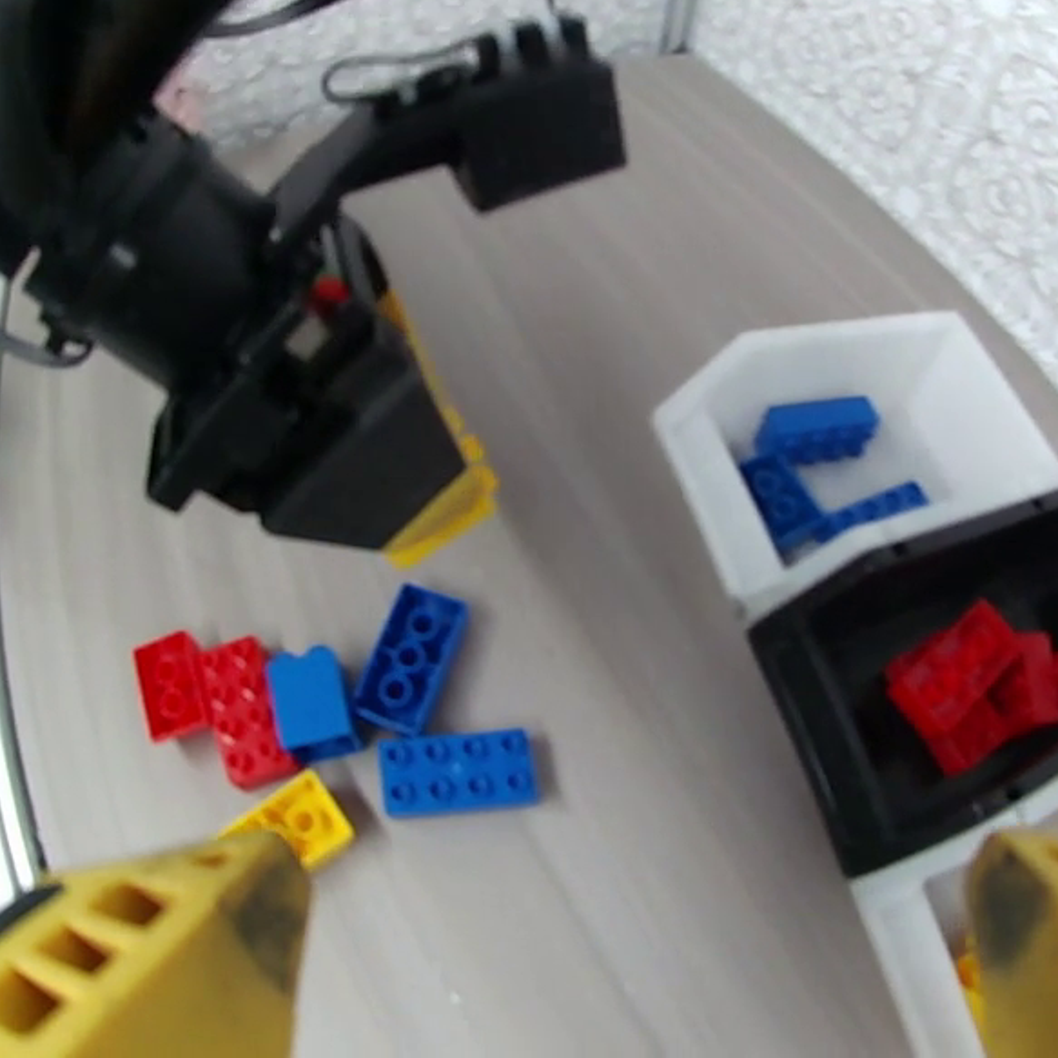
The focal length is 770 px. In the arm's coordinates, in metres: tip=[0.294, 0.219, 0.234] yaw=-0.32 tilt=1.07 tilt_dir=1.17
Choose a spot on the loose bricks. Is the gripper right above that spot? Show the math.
Loose bricks: at (407, 656)
Where the gripper would land: (576, 935)
Offset right in the picture: about -0.077 m
Offset up in the picture: about 0.115 m
Picture right, in the arm's axes = (cos(yaw), sin(yaw)) = (cos(-0.32), sin(-0.32)) = (0.949, -0.315)
Picture up, in the arm's axes = (-sin(yaw), cos(yaw)) = (0.315, 0.949)
Move = offset right * picture right + offset up * picture up = -0.077 * (0.949, -0.315) + 0.115 * (0.315, 0.949) = (-0.037, 0.133) m
New position = tip + move = (0.294, 0.219) + (-0.037, 0.133) = (0.257, 0.352) m
Length of the move = sqrt((-0.037)^2 + 0.133^2) = 0.138 m
Lined up (within 0.02 m)? 0.138 >= 0.02, so no
